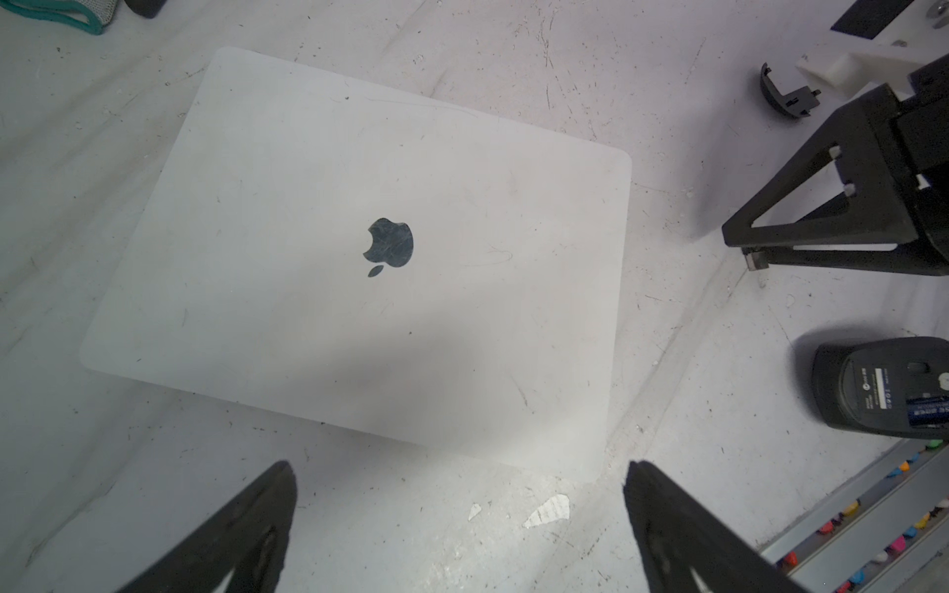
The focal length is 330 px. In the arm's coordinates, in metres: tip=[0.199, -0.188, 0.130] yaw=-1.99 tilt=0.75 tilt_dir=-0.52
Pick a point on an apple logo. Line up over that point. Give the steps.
Apple logo: at (390, 250)
Where the gripper would land: (451, 438)
Offset right in the picture ≈ -0.038 m
Offset up in the picture ≈ 0.106 m
Picture right, in the arm's axes = (cos(yaw), sin(yaw)) = (cos(-1.99), sin(-1.99)) = (-0.407, -0.913)
Picture up, in the arm's axes = (-sin(yaw), cos(yaw)) = (0.913, -0.407)
Move = offset right * picture right + offset up * picture up = -0.038 * (-0.407, -0.913) + 0.106 * (0.913, -0.407) = (0.112, -0.008) m
New position = tip + move = (0.199, -0.188) + (0.112, -0.008) = (0.311, -0.196) m
Distance to move = sqrt(0.112^2 + (-0.008)^2) = 0.112 m
Already lined up (within 0.02 m)? 0.112 >= 0.02, so no
